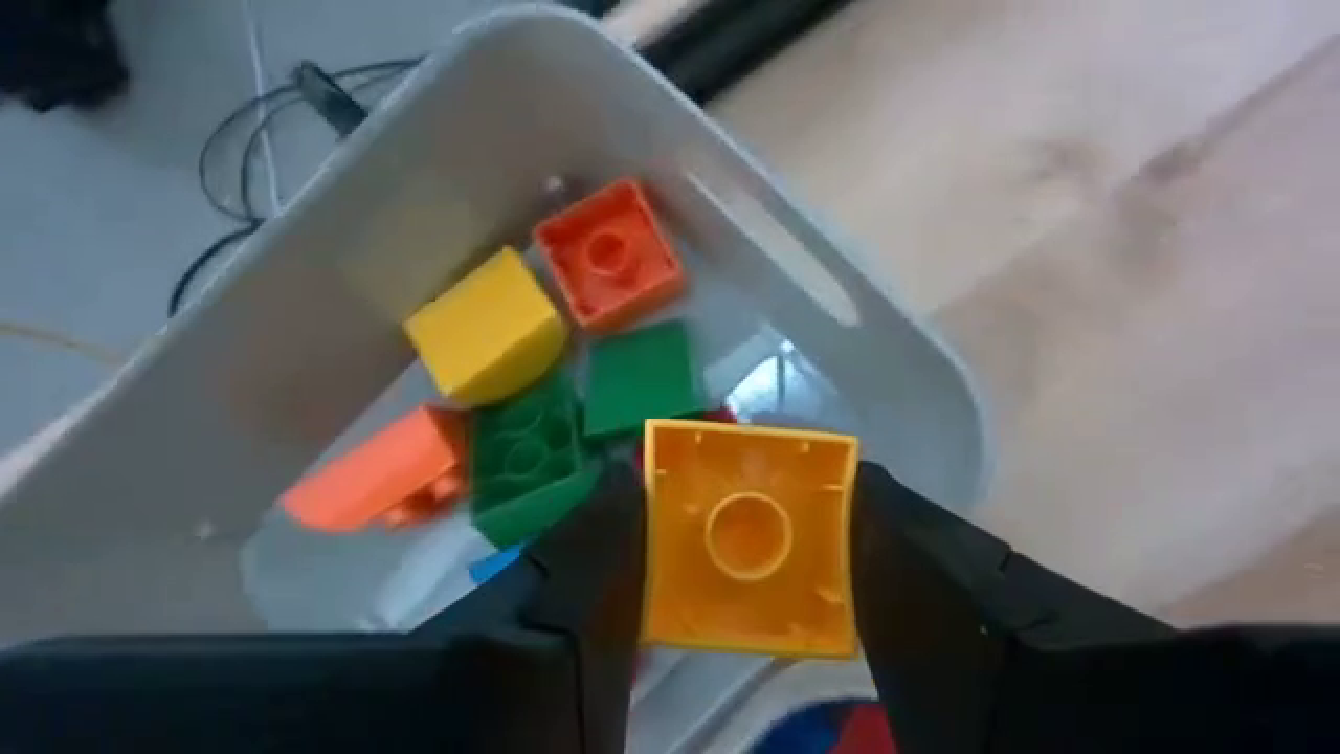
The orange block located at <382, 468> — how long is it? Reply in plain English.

The physical length of the orange block located at <382, 468> comes to roughly 48 millimetres.

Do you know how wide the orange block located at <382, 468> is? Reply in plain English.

A gripper closing on the orange block located at <382, 468> needs an opening of about 26 millimetres.

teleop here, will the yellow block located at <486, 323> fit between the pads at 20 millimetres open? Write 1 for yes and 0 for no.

0

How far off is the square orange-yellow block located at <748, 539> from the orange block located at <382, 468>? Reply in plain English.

The orange block located at <382, 468> and the square orange-yellow block located at <748, 539> sit about 123 millimetres from each other.

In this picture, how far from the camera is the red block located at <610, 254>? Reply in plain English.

From where the picture was taken, the red block located at <610, 254> is about 190 millimetres away.

